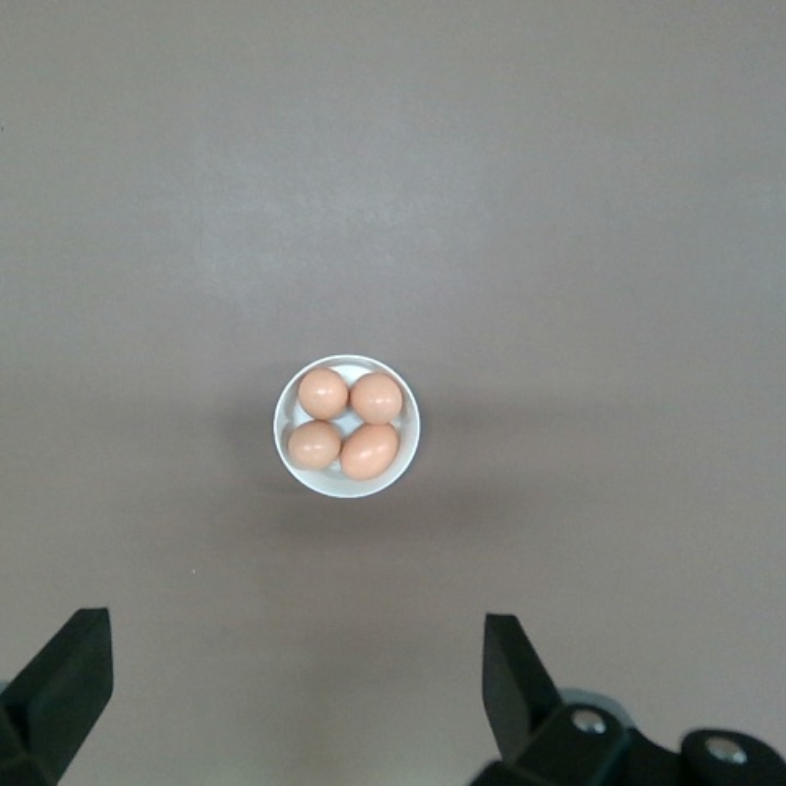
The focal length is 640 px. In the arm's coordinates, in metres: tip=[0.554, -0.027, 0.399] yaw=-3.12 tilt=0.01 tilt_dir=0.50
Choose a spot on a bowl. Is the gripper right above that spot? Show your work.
Bowl: pixel (344, 426)
Spot straight below the gripper: (332, 416)
Gap right in the image ≈ 0.010 m
Gap up in the image ≈ -0.012 m
Image right, in the arm's axes = (cos(yaw), sin(yaw)) = (cos(-3.12), sin(-3.12)) = (-1.000, -0.022)
Image up, in the arm's axes = (-sin(yaw), cos(yaw)) = (0.022, -1.000)
Move = gap right × image right + gap up × image up = 0.010 × (-1.000, -0.022) + (-0.012) × (0.022, -1.000) = (-0.010, 0.012) m
Target = tip + move = (0.554, -0.027) + (-0.010, 0.012) = (0.544, -0.015) m
Distance to move = √((-0.010)² + 0.012²) = 0.016 m
Lined up (within 0.02 m)? 0.016 < 0.02, so yes
